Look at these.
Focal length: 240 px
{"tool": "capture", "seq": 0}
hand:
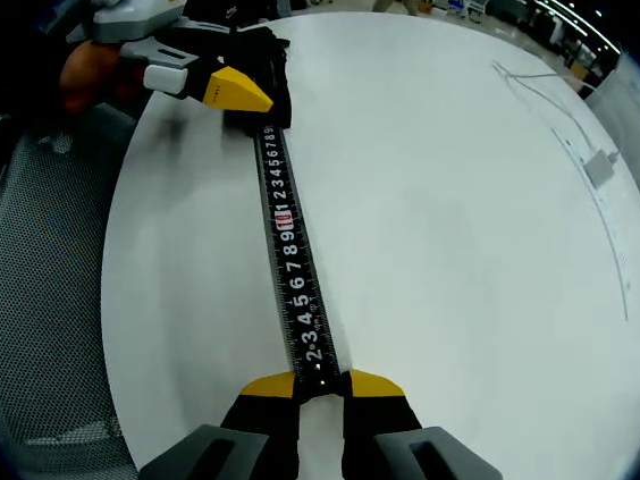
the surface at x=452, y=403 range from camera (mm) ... 104
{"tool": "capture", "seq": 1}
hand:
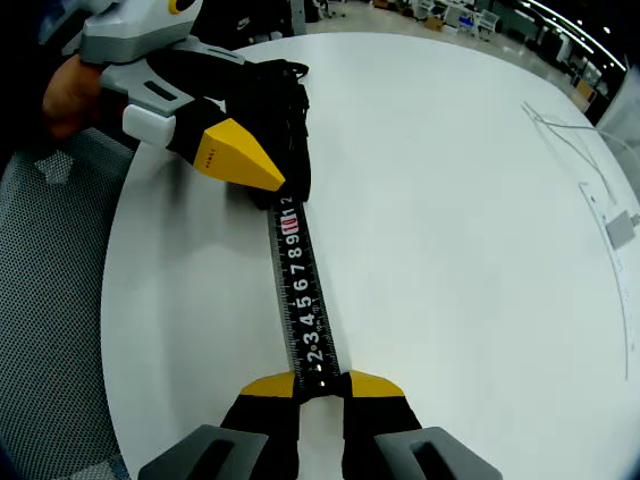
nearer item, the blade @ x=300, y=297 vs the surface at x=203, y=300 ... blade @ x=300, y=297
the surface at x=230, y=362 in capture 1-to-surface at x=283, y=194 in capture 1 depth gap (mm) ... 31
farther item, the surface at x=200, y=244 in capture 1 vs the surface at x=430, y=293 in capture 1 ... surface at x=200, y=244 in capture 1
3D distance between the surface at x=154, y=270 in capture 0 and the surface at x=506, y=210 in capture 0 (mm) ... 274
